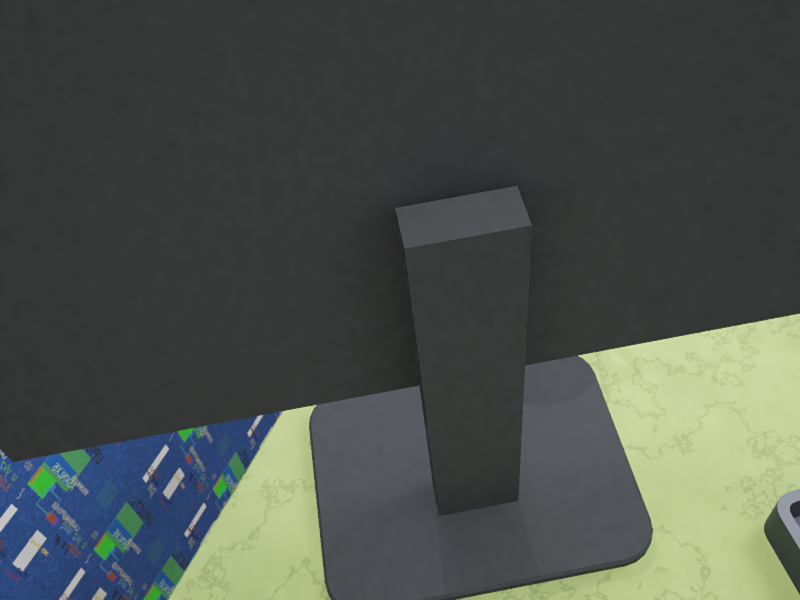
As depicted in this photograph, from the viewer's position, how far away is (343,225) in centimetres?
36.1

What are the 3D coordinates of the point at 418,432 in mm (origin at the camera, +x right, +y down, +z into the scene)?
(14, 97, 591)

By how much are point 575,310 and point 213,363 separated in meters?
0.20

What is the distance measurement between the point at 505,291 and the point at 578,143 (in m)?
0.07

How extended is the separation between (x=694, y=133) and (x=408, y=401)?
1.052 feet

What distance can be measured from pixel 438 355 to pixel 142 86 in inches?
7.49

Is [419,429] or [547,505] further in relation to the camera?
[419,429]

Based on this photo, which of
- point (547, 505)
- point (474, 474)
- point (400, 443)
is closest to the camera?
point (474, 474)

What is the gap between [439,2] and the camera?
0.28 meters

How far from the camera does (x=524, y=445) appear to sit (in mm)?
576

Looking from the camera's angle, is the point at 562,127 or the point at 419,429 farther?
the point at 419,429

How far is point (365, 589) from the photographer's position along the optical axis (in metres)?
0.52

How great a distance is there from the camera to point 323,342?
16.68 inches

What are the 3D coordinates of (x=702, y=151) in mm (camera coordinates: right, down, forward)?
(136, -67, 361)

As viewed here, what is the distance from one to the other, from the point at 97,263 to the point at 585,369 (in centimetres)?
38.2

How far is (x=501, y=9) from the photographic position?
0.953 feet

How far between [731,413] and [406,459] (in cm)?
24.0

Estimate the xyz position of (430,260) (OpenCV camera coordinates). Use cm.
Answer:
(1.3, -1.7, 34.8)

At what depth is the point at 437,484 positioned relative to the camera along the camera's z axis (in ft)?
1.68

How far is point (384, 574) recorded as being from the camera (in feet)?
1.73

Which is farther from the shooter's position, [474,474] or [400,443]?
[400,443]

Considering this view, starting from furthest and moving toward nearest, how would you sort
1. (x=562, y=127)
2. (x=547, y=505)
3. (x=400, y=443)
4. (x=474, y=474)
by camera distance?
(x=400, y=443) > (x=547, y=505) > (x=474, y=474) > (x=562, y=127)

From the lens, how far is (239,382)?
1.440ft
